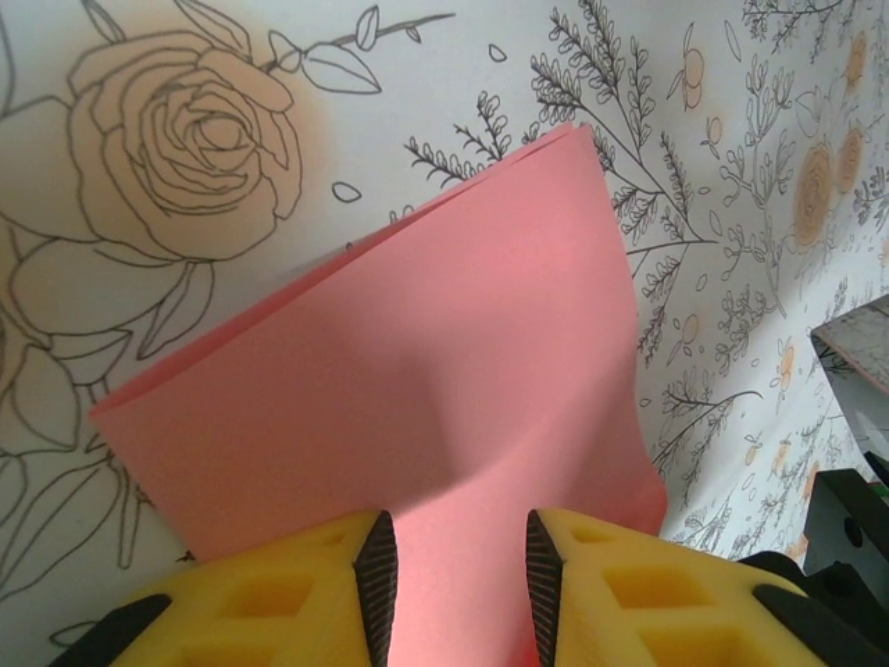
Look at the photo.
[request] Which way and how far, horizontally and vertically, to line the fingers up with the paper near <417, 318>? No need to be exact. Use a full sentence.
[reply] Aiming the tool tip at the paper near <417, 318> without moving forward requires 1 centimetre left and 4 centimetres up.
